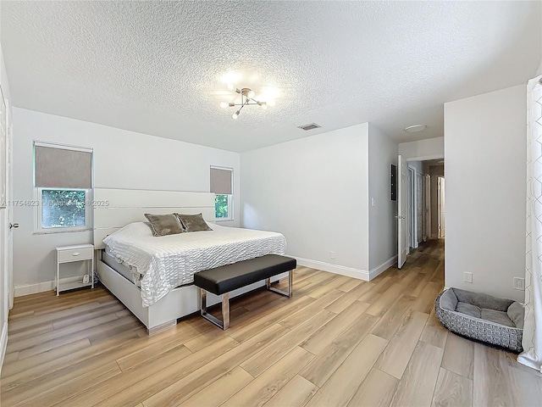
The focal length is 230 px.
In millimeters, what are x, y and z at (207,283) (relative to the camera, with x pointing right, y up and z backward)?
(-612, -766, -2217)

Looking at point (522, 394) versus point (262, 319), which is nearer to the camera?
point (522, 394)

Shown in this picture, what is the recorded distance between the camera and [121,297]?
2684 mm

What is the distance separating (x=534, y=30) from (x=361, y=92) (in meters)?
1.27

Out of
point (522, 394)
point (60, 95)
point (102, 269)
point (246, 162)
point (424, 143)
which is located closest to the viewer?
point (522, 394)

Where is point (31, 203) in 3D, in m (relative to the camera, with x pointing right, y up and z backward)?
(-3.18, -0.01, -3.08)

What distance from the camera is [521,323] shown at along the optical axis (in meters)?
1.97

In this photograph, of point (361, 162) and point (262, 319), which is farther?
point (361, 162)

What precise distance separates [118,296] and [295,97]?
124 inches

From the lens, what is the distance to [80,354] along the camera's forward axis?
72.2 inches

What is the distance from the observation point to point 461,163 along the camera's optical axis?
272 centimetres

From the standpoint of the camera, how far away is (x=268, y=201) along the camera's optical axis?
504 cm

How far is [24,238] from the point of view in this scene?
9.96ft

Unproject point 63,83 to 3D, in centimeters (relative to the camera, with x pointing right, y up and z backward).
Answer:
(-209, 121, -233)

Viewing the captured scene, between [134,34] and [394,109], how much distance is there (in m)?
2.95

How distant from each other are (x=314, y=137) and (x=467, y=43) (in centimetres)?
254

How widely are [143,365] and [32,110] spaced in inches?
139

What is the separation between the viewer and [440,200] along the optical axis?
24.8 feet

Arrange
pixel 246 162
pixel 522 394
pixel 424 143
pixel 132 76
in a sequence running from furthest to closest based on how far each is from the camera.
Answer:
1. pixel 246 162
2. pixel 424 143
3. pixel 132 76
4. pixel 522 394

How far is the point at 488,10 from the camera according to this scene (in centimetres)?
146

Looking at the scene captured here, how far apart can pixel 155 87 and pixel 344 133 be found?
109 inches

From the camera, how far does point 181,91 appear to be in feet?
8.18
